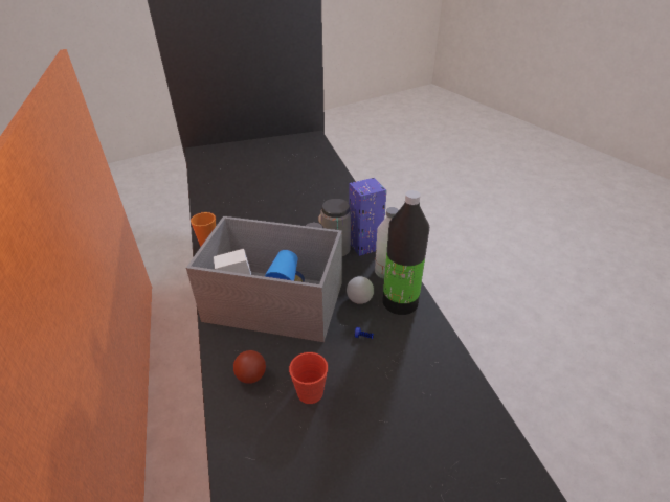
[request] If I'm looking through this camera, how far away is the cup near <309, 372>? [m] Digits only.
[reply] 0.91
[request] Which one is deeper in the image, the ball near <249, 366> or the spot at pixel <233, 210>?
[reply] spot at pixel <233, 210>
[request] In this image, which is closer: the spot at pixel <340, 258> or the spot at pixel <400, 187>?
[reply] spot at pixel <340, 258>
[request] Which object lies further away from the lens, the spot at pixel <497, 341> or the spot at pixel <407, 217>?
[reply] spot at pixel <497, 341>
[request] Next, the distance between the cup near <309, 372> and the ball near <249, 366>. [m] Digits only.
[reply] 0.12
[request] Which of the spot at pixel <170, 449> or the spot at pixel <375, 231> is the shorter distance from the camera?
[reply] spot at pixel <375, 231>
